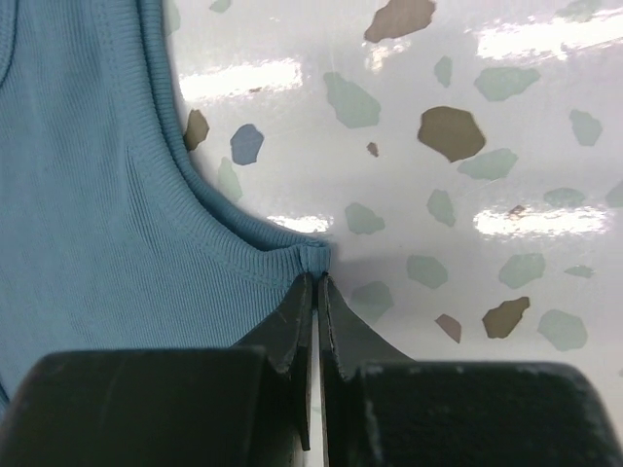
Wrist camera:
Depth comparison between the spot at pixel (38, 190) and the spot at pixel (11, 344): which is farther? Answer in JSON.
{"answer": "spot at pixel (11, 344)"}
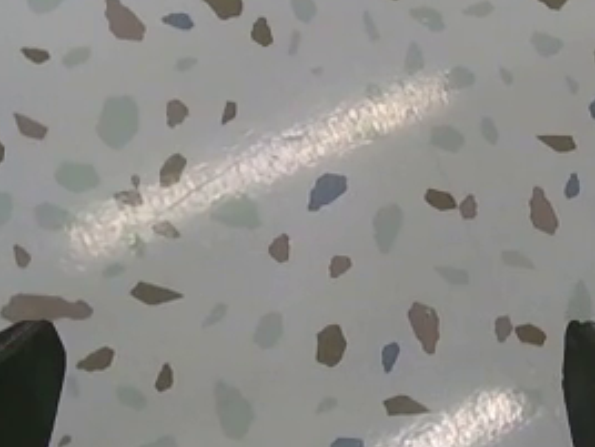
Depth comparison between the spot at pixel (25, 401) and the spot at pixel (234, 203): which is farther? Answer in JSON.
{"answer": "spot at pixel (234, 203)"}
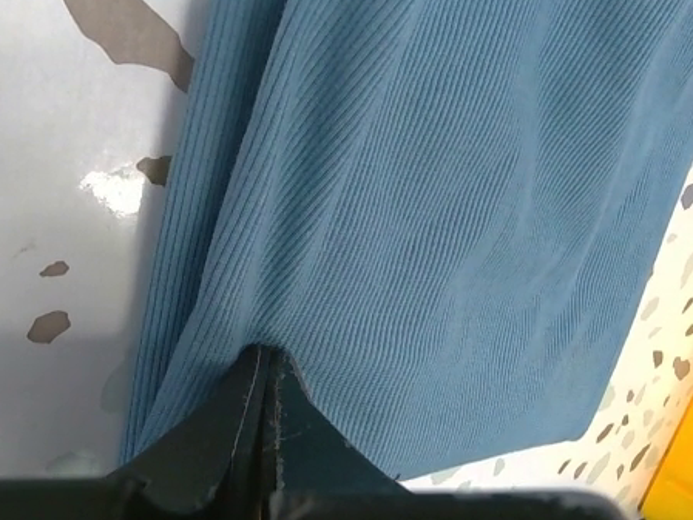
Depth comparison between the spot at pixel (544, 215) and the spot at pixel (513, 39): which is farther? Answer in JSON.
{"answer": "spot at pixel (544, 215)"}
